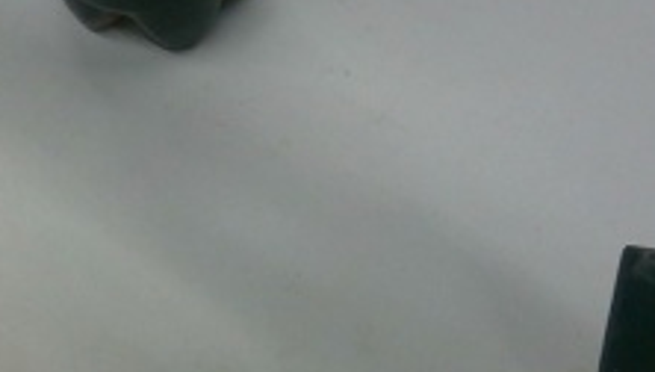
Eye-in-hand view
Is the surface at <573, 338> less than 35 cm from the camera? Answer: Yes
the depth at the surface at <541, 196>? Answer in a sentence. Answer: The depth is 17 cm.
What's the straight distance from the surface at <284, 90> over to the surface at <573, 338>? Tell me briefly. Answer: 9 cm or so.
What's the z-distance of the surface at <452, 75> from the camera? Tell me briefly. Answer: Looks like 19 cm.
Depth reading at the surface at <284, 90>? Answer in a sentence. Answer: I'd say 18 cm.
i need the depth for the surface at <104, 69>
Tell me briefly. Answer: About 18 cm.
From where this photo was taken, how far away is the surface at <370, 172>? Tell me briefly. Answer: 17 cm.
